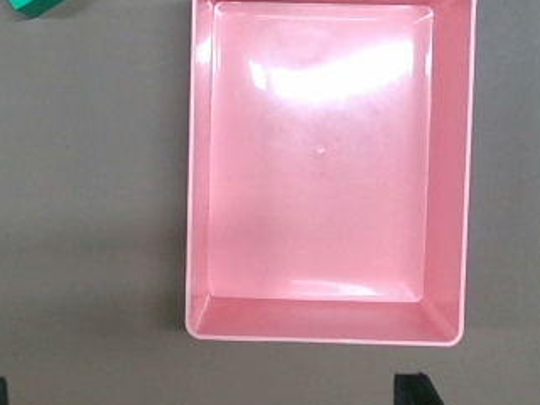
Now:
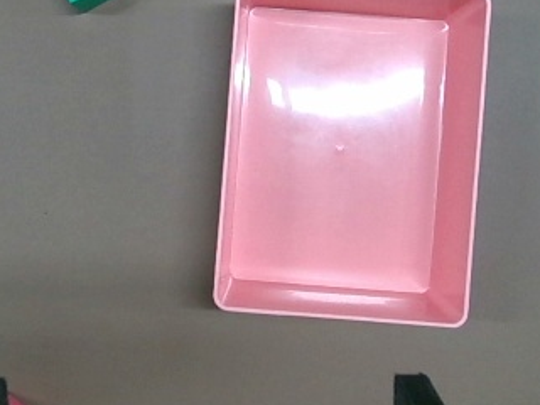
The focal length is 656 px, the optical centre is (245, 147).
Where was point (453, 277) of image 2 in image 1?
[445, 288]
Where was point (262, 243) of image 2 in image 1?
[240, 257]
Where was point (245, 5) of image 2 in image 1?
[206, 2]
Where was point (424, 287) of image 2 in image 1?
[417, 296]
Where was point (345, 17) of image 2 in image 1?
[318, 8]
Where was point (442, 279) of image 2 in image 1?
[437, 286]
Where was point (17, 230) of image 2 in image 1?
out of view
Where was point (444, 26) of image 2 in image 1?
[428, 11]
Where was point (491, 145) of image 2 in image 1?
[484, 140]
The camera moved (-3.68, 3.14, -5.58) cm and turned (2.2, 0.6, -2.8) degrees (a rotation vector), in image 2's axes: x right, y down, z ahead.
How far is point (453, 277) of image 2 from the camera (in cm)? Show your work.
Same point in image 1: (445, 288)
Lens distortion: small
Corrected for the turn = (445, 288) rotated by (-2.2, -0.6, 2.8) degrees = (432, 324)
Shift in y = 324 - 277 = 47 px
Pixels from centre = 324 - 147 = 177 px
Depth = (focal length · move down - pixels from centre · move ahead) / shift = (656 · 3.14 - 177 · (-5.58)) / 47 = (2059.84 - (-987.66)) / 47 = 3047.5 / 47 = 64.8 cm
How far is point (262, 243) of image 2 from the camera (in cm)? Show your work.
Same point in image 1: (240, 257)
Lens distortion: small
Corrected for the turn = (240, 257) rotated by (-2.2, -0.6, 2.8) degrees = (227, 283)
Shift in y = 283 - 243 = 40 px
Pixels from centre = 283 - 147 = 136 px
Depth = (focal length · move down - pixels from centre · move ahead) / shift = (656 · 3.14 - 136 · (-5.58)) / 40 = (2059.84 - (-758.88)) / 40 = 2818.72 / 40 = 70.5 cm
